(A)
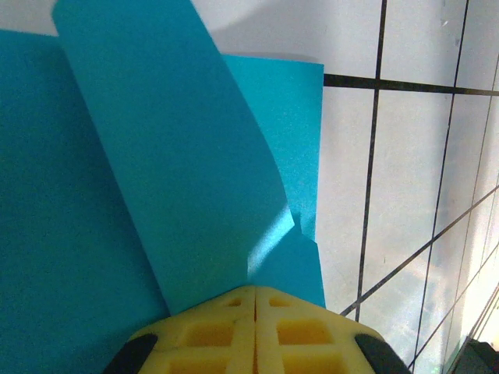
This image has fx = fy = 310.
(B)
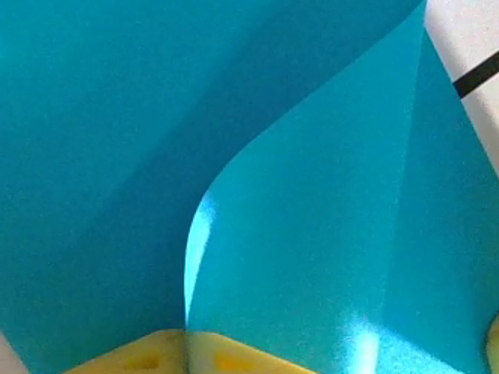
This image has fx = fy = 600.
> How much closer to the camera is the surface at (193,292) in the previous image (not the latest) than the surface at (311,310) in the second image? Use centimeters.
3.8 cm
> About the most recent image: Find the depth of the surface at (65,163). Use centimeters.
approximately 9.2 cm
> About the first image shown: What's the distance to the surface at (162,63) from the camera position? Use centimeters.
approximately 6.1 cm
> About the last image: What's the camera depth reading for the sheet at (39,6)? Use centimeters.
approximately 8.9 cm
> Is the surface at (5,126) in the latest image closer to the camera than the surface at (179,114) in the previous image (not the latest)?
nope
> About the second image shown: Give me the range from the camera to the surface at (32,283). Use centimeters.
approximately 9.0 cm
